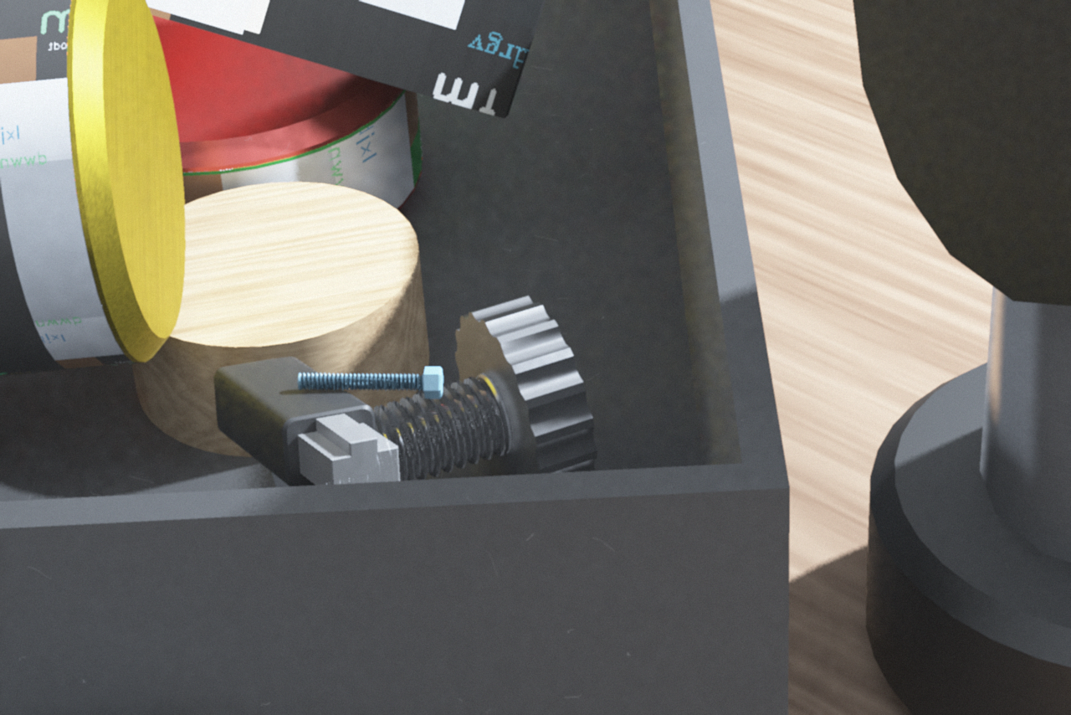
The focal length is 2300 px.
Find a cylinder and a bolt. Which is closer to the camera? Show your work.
Cylinder: at (287, 299), depth: about 44.5 cm
Bolt: at (376, 382), depth: about 38.8 cm
Comparison: 38.8 < 44.5
Answer: bolt
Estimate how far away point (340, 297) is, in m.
0.444
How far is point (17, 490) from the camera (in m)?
0.443
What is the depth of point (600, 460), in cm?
44.0
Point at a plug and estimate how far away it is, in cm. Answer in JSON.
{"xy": [301, 426], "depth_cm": 37.6}
